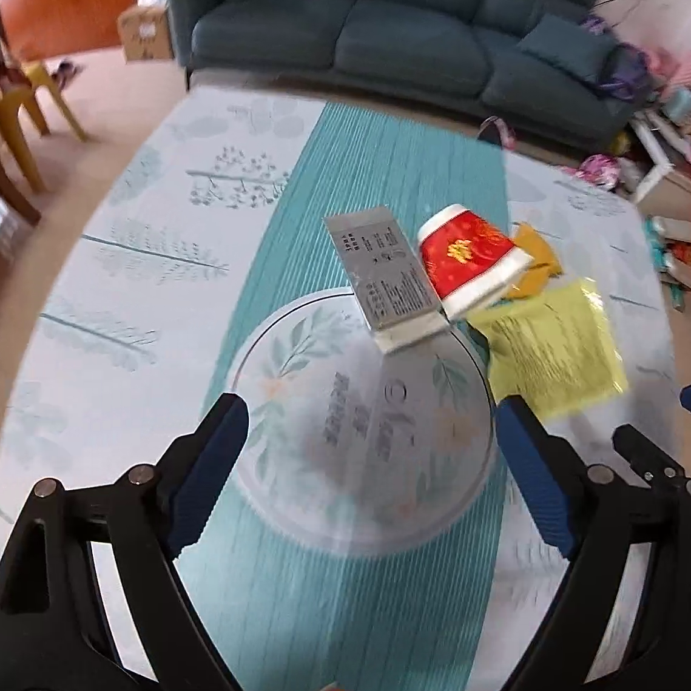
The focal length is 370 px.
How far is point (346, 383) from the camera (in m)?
0.273
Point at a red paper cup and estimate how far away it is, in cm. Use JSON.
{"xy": [469, 259], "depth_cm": 29.1}
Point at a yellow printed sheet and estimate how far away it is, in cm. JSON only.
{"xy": [550, 343], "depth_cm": 30.1}
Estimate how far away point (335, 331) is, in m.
0.291
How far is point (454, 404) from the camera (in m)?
0.278
